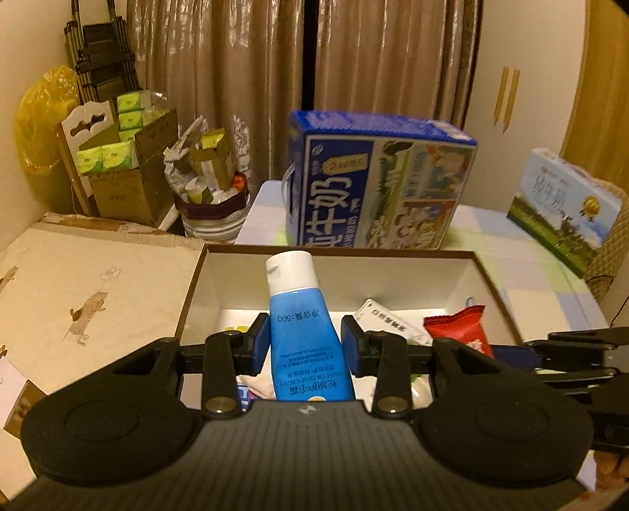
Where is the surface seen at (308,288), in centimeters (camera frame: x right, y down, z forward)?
(0.0, 2.0, 15.1)

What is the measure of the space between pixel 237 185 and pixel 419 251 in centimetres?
93.5

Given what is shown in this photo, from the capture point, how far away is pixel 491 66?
2.895ft

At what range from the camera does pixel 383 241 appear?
1.563 feet

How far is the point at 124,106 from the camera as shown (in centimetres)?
100.8

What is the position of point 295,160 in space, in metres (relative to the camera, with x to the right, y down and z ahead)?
(-0.016, -0.118, 0.378)

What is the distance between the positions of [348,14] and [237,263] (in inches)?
53.71

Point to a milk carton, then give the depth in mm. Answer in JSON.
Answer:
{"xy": [377, 181], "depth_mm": 395}

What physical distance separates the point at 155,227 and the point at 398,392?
46.84 inches

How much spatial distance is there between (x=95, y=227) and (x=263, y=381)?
1.097m

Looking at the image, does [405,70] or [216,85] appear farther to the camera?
[216,85]

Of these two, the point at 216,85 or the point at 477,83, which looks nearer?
the point at 477,83

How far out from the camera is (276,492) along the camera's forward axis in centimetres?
3.7

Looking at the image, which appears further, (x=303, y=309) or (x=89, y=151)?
(x=89, y=151)

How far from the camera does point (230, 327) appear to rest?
14.60 inches

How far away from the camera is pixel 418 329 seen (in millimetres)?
391

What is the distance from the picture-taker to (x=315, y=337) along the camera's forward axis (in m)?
0.135

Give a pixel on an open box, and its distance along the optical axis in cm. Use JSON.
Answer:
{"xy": [393, 275], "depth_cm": 36.4}

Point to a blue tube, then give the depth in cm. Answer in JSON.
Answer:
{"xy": [303, 338], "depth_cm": 13.4}

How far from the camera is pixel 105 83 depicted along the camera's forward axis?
1138mm
